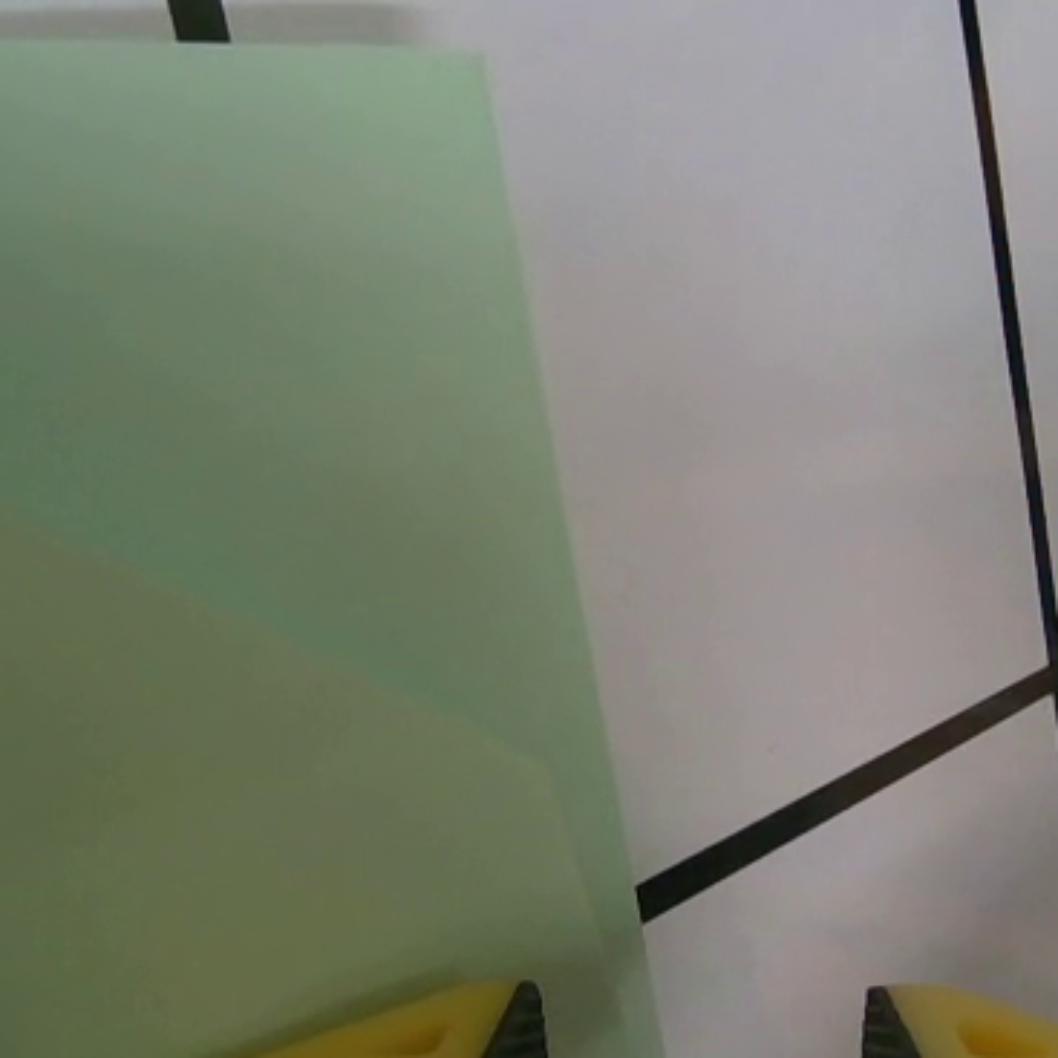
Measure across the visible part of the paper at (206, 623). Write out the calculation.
Actual size ~ 7.2 cm
Opposite edges: (206, 47), (206, 1056)
Size in the image = 1056 - 47 = 1009 px
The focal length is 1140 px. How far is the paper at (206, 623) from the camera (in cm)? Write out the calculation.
Distance = focal length * actual size / size in the image = 1140 * 7.2 / 1009 = 8.1 cm
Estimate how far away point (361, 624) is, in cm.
8.9
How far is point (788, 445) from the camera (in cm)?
12.2
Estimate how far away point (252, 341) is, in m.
0.083
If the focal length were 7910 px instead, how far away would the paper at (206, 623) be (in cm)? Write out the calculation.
Distance = focal length * actual size / size in the image = 7910 * 7.2 / 1009 = 56.4 cm
